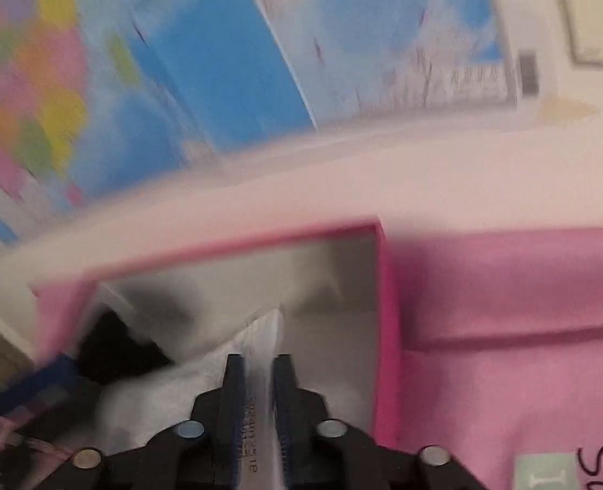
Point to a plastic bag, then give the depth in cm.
(261,461), 10cm
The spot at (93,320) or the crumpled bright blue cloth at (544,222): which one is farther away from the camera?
I can't tell, because I don't see any crumpled bright blue cloth.
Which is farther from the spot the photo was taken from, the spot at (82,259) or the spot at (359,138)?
The spot at (82,259).
